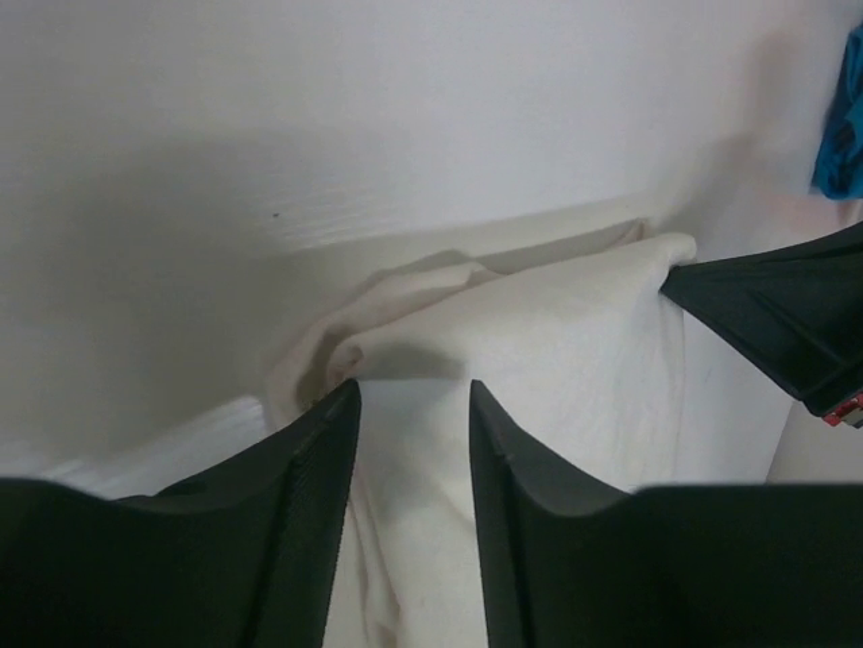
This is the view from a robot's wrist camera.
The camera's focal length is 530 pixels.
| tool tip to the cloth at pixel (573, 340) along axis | 3.8cm |
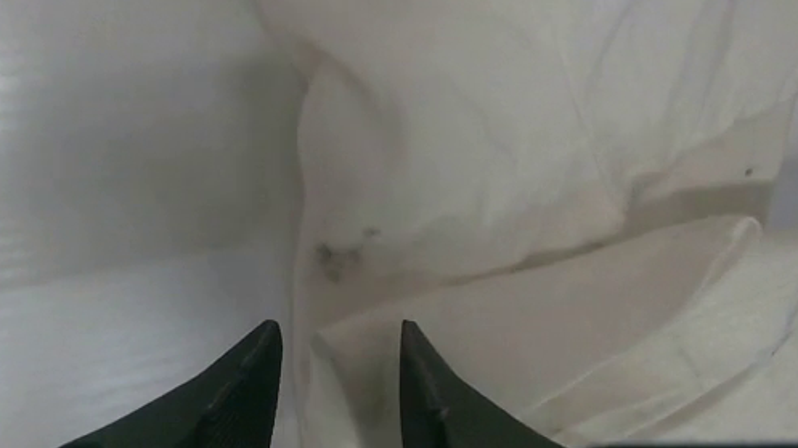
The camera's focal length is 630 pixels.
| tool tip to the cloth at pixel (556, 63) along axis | 7.5cm |
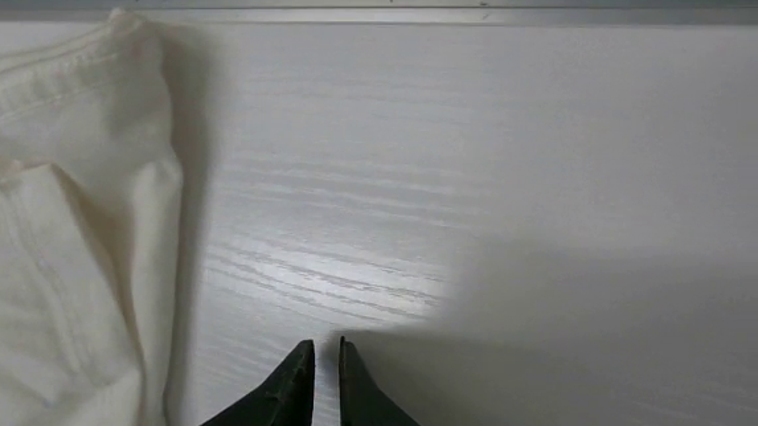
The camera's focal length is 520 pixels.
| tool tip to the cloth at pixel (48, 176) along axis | 5.2cm |
